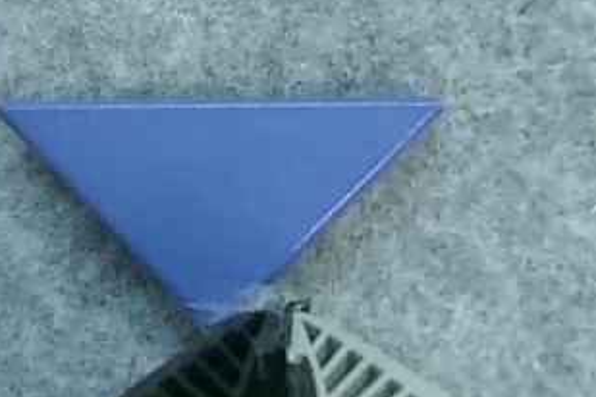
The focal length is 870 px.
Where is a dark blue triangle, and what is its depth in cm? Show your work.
Location: (216, 184)
Edges: (219, 98), (221, 318)
Apparent size = sqrt((221 - 219)^2 + (318 - 98)^2) = 220 px
Physical size: about 3.1 cm
Distance from the camera = focal length * physical size / apparent size = 870 * 3.1 / 220 = 12.3 cm
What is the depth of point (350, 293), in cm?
12.6
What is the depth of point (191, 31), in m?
0.129
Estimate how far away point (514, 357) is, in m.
0.125
